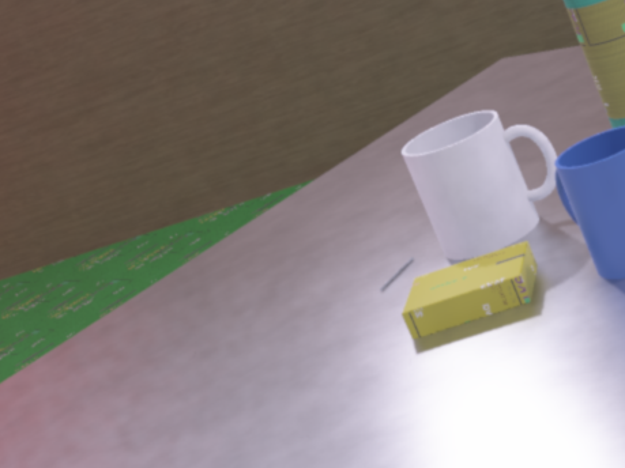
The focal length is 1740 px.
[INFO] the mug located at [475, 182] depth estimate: 1.5 metres.
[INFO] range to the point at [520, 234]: 1.5 metres.
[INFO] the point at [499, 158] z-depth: 1.5 metres.
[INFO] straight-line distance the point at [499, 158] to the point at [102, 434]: 0.4 metres.
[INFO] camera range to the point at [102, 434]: 1.5 metres.
